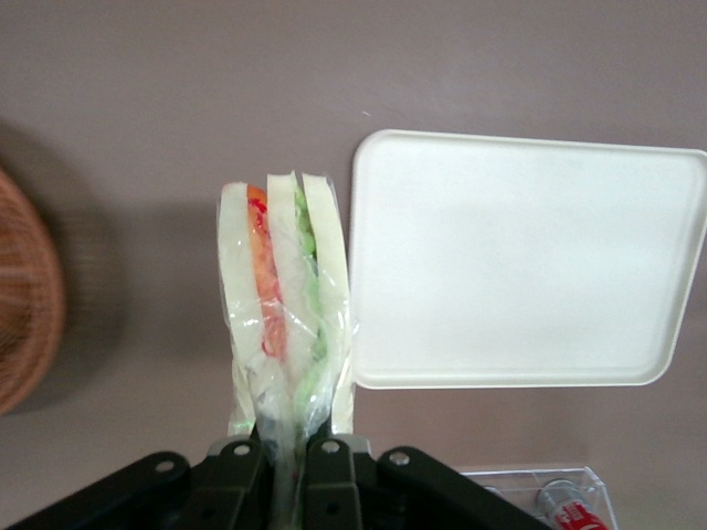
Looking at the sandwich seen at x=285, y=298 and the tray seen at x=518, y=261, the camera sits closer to the sandwich.
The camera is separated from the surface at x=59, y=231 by 0.396 metres.
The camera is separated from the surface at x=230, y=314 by 0.151 metres.
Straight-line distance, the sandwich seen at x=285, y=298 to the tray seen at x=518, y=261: 0.358 metres.
